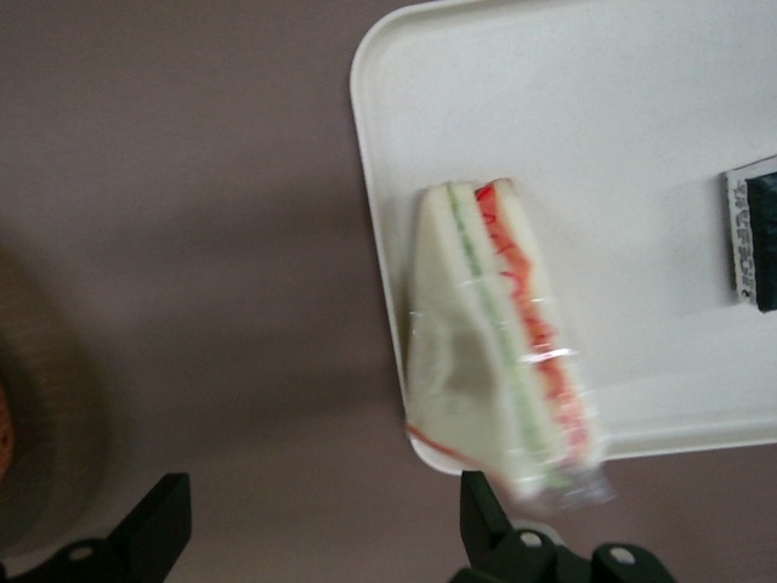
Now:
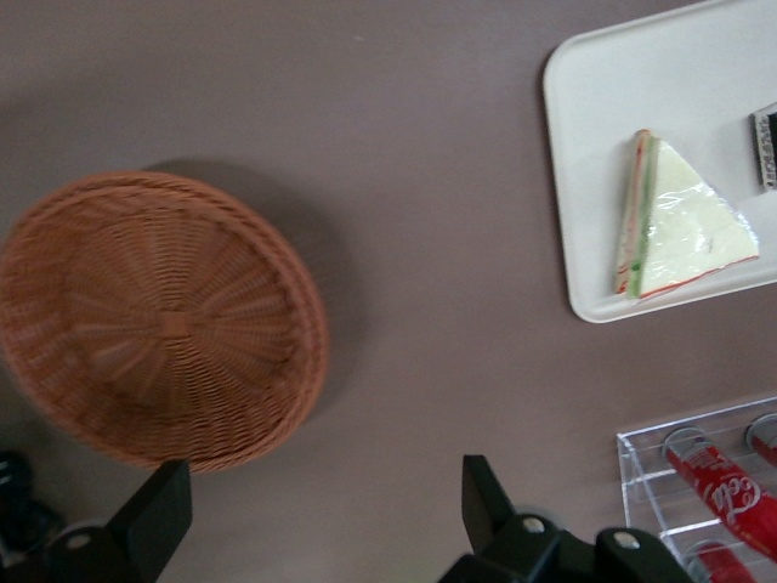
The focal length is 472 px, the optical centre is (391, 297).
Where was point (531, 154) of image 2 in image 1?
[345, 203]
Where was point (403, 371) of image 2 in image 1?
hidden
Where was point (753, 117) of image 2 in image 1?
[724, 178]
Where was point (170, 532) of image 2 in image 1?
on the gripper
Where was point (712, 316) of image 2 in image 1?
[642, 477]
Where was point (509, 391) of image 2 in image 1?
[329, 539]
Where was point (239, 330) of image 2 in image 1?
out of view
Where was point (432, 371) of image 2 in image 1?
[215, 498]
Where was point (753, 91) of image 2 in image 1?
[727, 135]
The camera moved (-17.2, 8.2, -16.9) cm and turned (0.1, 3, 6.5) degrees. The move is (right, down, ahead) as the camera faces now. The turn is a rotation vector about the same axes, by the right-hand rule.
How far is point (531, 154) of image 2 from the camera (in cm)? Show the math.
Same point in image 1: (345, 203)
Lens distortion: small
Corrected for the turn = (345, 203) rotated by (-0.1, -3, -6.5) degrees = (310, 210)
Shift in x = 310 − 531 = -221 px
Pixels from centre = 310 − 391 = -81 px
Depth = (focal length × move right − pixels from centre × move ahead) ÷ shift = (472 × (-17.2) − (-81) × (-16.9)) ÷ (-221) = (-8118.4 − 1368.9) ÷ (-221) = -9487.3 ÷ (-221) = 42.9 cm
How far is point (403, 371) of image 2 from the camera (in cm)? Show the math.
Same point in image 1: hidden, so can't triangulate
Estimated depth ≈ 50.0 cm
